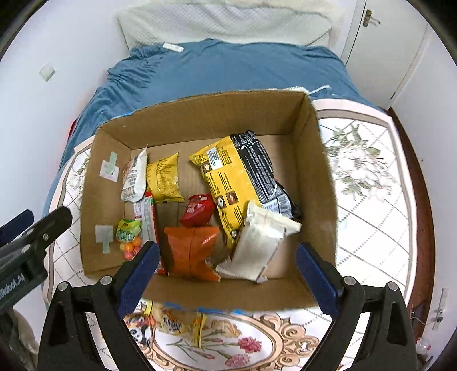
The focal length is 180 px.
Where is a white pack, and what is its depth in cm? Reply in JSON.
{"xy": [260, 245], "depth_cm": 19.5}
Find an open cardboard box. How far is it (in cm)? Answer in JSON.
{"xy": [206, 114], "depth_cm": 22.3}
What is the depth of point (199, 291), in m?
0.19
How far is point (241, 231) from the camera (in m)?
0.21
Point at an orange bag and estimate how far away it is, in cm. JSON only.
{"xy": [190, 251], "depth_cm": 21.5}
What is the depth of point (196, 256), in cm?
21.5
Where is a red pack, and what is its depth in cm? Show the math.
Pixel: (198, 210)
Endpoints: (192, 227), (206, 194)
Apparent size = sqrt((206 - 192)^2 + (227 - 194)^2) = 36 px
Physical size ≈ 5.0 cm
Distance = focal length * physical size / apparent size = 180 * 5.0 / 36 = 25.0 cm
